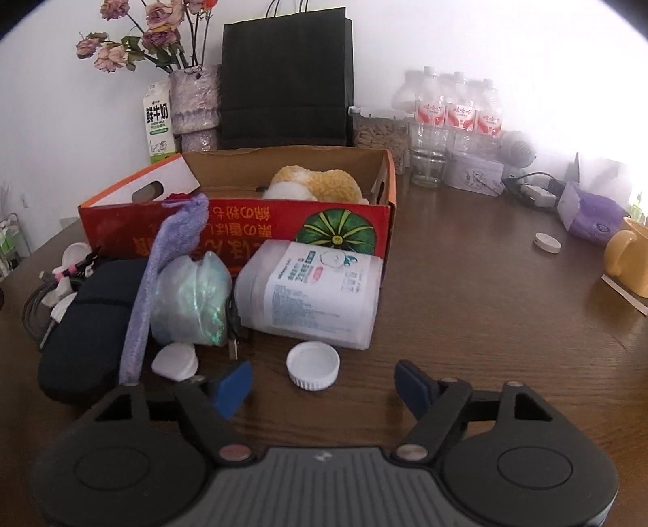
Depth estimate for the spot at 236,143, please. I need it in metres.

The camera is 0.540 metres from the spot at 236,143.

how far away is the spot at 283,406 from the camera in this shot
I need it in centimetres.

The depth is 15.8 centimetres.

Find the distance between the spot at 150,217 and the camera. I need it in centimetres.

Approximately 23.1 centimetres.

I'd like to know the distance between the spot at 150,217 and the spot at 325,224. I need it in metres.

They're about 0.159 metres apart.

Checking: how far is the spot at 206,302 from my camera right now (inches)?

Somewhere near 6.7 inches.

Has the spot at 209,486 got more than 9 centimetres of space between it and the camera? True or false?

false

